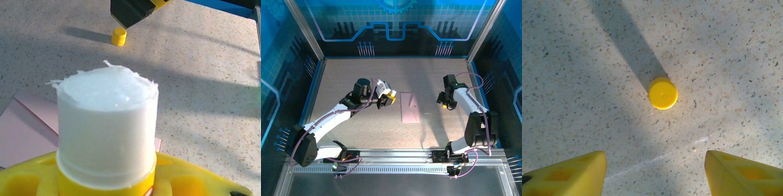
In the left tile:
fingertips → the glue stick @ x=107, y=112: 4.8 centimetres
